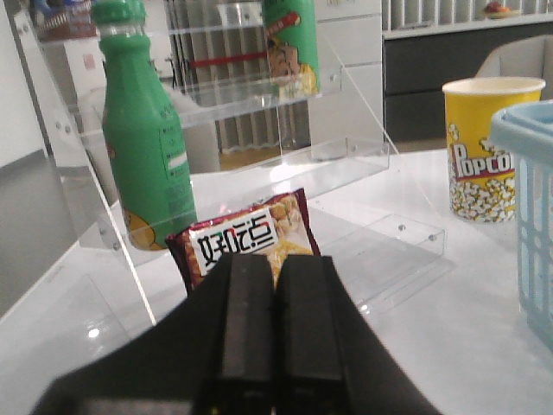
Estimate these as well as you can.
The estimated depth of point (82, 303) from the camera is 19.8 inches.
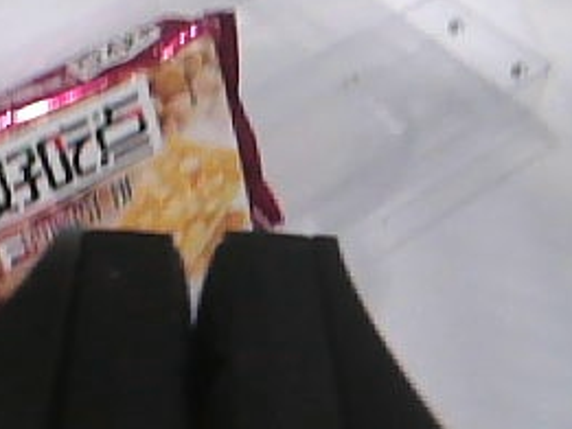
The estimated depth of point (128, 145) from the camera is 16.3 inches.
